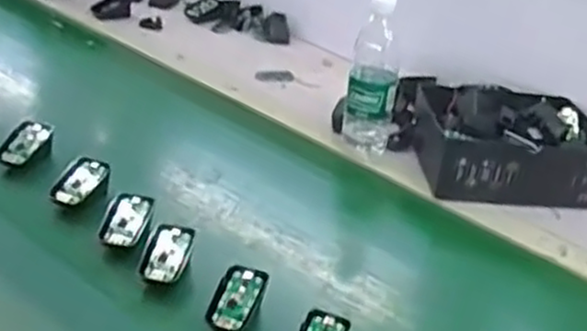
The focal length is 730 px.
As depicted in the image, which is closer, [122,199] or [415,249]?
[122,199]

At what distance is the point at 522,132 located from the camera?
3.225 feet

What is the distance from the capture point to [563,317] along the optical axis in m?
1.028

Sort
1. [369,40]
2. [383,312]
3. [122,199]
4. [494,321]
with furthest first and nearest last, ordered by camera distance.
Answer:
1. [494,321]
2. [369,40]
3. [122,199]
4. [383,312]

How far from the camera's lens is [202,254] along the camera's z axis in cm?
81.1

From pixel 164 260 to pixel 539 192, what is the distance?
48.7 cm

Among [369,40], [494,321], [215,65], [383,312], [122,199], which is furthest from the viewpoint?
[215,65]

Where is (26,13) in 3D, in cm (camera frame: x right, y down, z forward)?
(-50.2, -29.1, 146.2)

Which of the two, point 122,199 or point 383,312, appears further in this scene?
point 122,199

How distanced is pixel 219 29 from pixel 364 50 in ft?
1.724

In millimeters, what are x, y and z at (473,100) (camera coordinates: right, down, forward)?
(248, -90, 980)

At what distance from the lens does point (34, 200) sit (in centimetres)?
90.6

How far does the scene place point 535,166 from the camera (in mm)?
920

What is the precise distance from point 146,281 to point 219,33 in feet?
2.407

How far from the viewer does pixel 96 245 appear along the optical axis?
0.843 metres

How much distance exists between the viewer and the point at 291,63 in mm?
1322

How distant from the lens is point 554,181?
93.3cm

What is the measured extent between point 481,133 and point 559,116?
5.59 inches

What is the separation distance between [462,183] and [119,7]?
0.833 meters

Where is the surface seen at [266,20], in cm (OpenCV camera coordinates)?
(-5.0, -28.3, 143.4)

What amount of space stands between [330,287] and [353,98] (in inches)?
11.94

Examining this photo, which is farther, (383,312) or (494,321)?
(494,321)

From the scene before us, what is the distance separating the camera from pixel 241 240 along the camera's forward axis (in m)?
0.853
